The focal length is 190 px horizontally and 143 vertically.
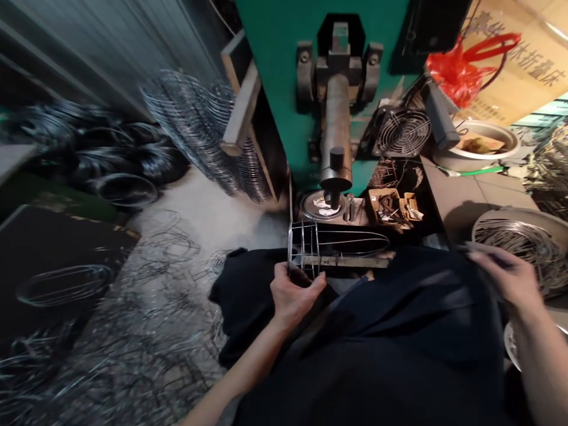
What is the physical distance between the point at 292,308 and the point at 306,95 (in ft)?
1.76

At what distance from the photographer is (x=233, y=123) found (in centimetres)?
37.2

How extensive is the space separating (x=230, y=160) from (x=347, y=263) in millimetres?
825

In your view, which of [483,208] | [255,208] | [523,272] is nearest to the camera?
[523,272]

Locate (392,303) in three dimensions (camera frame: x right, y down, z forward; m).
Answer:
(0.233, 0.260, 0.359)

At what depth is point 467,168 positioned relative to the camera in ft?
2.02

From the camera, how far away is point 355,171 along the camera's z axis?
714 mm

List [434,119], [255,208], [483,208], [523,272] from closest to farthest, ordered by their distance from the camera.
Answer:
[523,272] < [434,119] < [483,208] < [255,208]

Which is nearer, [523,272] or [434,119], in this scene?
[523,272]

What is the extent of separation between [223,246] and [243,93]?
0.94 metres

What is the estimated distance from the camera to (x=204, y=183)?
1.37m

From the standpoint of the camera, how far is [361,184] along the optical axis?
2.616 ft

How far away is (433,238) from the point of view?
62.8 centimetres

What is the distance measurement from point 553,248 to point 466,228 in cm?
27.8

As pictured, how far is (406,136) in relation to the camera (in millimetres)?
424

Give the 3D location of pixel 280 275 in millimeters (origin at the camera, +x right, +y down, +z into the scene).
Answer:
(-3, 144, 337)

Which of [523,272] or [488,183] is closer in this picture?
[523,272]

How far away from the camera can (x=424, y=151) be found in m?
0.71

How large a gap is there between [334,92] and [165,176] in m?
1.27

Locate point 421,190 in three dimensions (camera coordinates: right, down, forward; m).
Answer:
(0.609, -0.133, 0.709)

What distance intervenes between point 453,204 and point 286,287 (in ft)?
2.42

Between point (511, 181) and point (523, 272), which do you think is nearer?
point (523, 272)

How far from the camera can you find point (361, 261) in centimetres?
78.8
